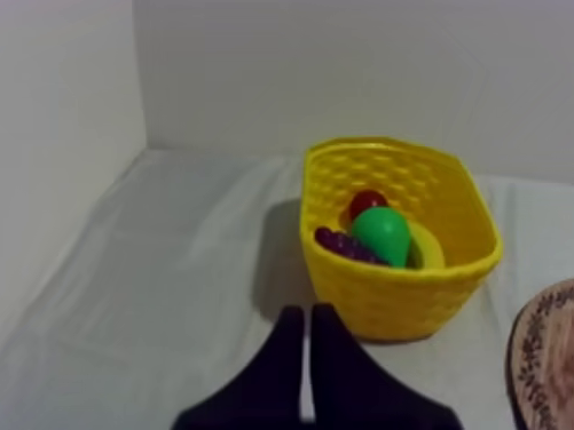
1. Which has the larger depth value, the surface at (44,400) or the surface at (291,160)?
the surface at (291,160)
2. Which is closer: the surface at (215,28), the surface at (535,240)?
the surface at (535,240)
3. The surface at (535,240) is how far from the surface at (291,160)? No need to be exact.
0.40 meters
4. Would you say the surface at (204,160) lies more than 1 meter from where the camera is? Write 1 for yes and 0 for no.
0
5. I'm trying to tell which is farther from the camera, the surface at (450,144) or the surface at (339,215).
the surface at (450,144)
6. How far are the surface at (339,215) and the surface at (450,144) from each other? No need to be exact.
0.26 meters
